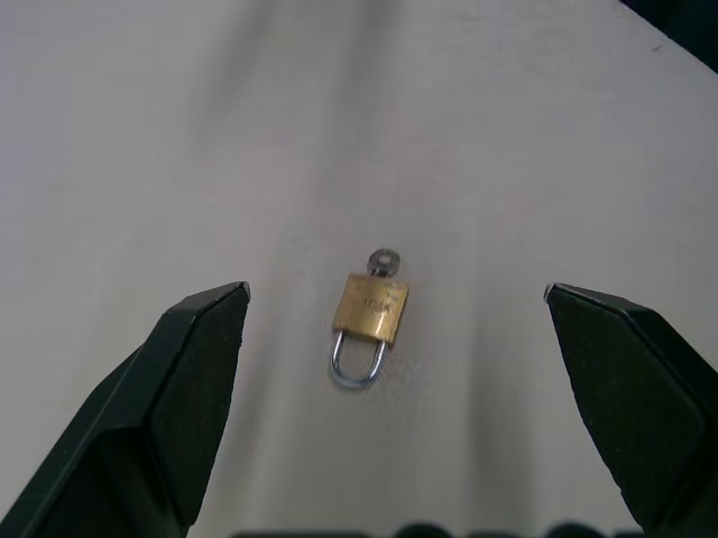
From point (481, 298), how far is point (380, 426)? [centimeters]
The estimated distance from point (380, 426) to point (481, 298) is 5.7 centimeters.
From point (336, 322), how far is point (539, 98)? [centimeters]
The estimated distance from point (539, 98) to point (336, 322) is 13.7 centimeters.
From point (232, 113), how far is point (451, 404)? [centimeters]
The estimated distance from point (451, 404) to point (232, 113) is 17.6 centimeters.
Camera-to-point (336, 322) range? [centimeters]
Measured from the camera, point (336, 322) is 15.8 centimeters away.
Which of the two, point (380, 426) or point (539, 98), is further from the camera?
For point (380, 426) versus point (539, 98), the deeper object is point (539, 98).
Tell me the distance from the viewpoint to point (505, 176). [centimeters]
Point (505, 176) has a depth from the camera of 18.1 centimeters.
